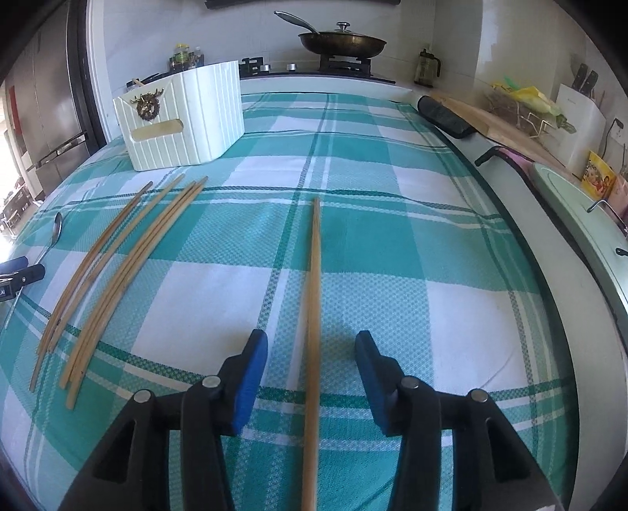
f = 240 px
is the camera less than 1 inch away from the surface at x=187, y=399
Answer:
No
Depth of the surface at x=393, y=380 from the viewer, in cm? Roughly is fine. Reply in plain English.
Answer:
The distance from the camera to the surface at x=393, y=380 is 8 centimetres.
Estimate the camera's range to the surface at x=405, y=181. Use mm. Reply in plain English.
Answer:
The distance from the camera to the surface at x=405, y=181 is 228 millimetres.
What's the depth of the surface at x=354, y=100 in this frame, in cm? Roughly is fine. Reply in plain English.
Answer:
The surface at x=354, y=100 appears at a camera distance of 49 centimetres.
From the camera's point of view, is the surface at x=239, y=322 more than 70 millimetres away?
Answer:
Yes
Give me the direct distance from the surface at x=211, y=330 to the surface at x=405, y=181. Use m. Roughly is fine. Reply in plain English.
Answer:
The actual distance between the surface at x=211, y=330 and the surface at x=405, y=181 is close to 0.23 metres.
